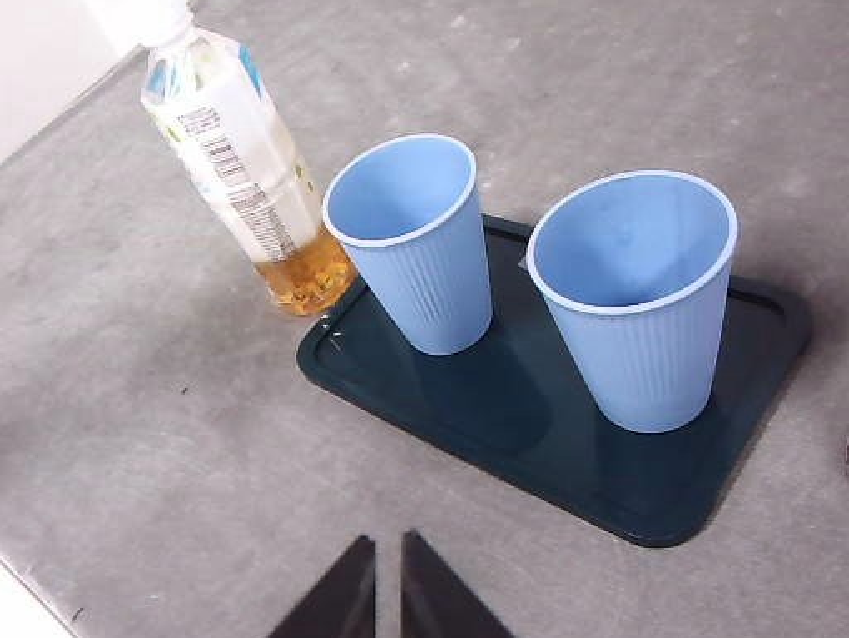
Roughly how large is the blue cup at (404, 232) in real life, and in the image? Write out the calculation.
Actual size ≈ 12.0 cm
Opposite edges: (393, 140), (418, 350)
Apparent size = √((418 − 393)² + (350 − 140)²) = 211 px
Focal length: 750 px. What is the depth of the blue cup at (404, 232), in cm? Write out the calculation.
Depth = focal length × actual size ÷ apparent size = 750 × 12.0 ÷ 211 = 42.7 cm
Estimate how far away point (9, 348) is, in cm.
61.8
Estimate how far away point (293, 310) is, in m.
0.518
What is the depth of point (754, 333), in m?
0.389
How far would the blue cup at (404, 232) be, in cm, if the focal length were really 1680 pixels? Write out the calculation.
Depth = focal length × actual size ÷ apparent size = 1680 × 12.0 ÷ 211 = 95.5 cm
